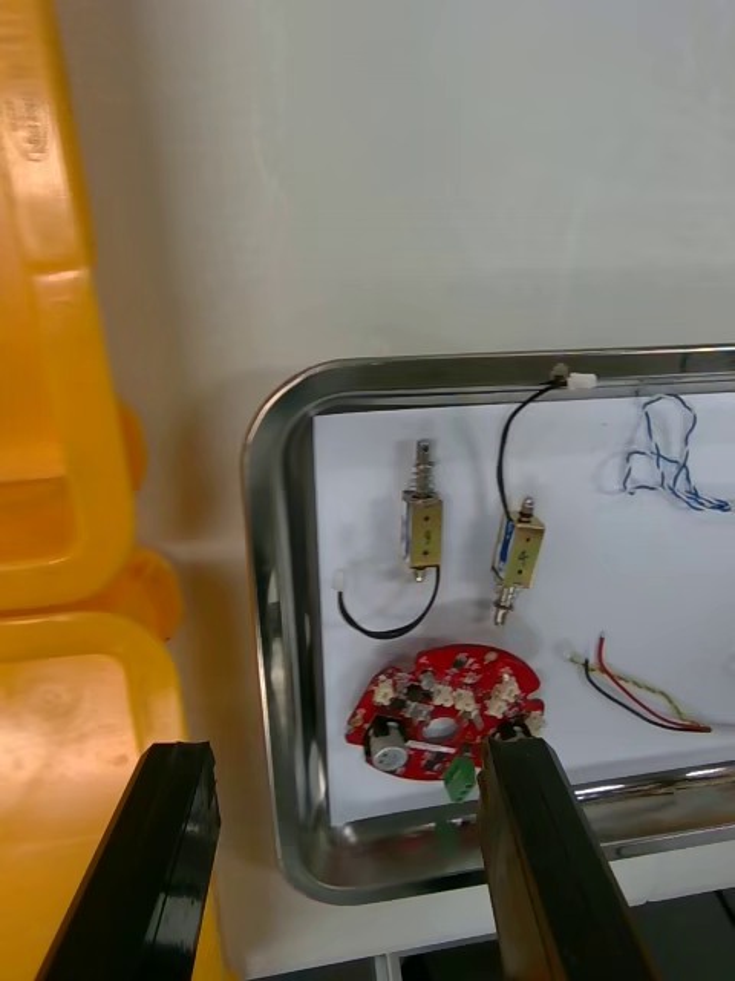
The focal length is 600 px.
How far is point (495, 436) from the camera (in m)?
0.253
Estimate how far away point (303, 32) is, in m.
0.200
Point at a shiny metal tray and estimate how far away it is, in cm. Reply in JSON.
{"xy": [276, 457], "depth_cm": 21.2}
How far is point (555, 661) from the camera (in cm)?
29.5
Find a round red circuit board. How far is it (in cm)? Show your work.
Location: (420, 721)
Edges: (349, 742), (538, 679)
Size in the image = sqrt((538 - 349)**2 + (742 - 679)**2) = 199 px
Real size ~ 9.3 cm
Distance from the camera = focal length * real size / size in the image = 600 * 9.3 / 199 = 28.0 cm
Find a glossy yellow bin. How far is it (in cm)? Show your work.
Location: (45, 270)
Edges: (66, 91), (66, 603)
Size in the image = 603 - 91 = 512 px
Real size ~ 13.4 cm
Distance from the camera = focal length * real size / size in the image = 600 * 13.4 / 512 = 15.7 cm
